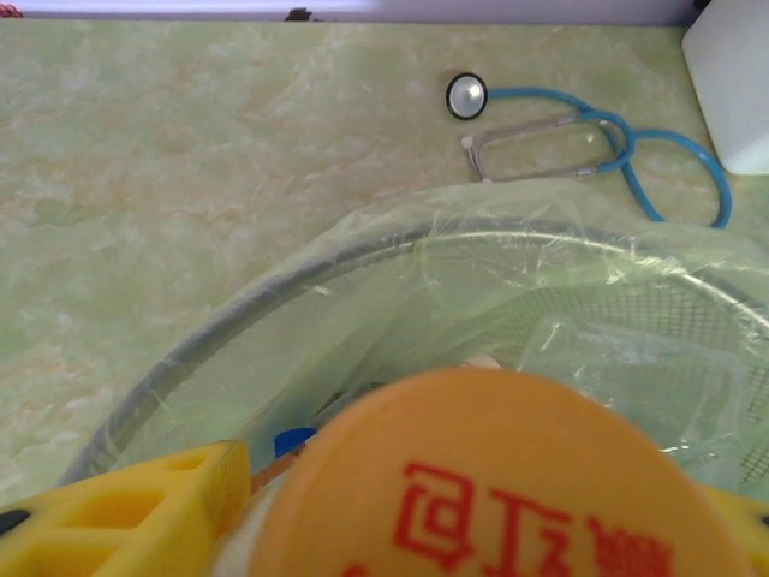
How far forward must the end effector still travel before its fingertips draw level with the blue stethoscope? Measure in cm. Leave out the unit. 44.0
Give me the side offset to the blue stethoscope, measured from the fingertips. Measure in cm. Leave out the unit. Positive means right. +7.5
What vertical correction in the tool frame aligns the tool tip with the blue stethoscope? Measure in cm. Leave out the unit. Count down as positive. -1.1
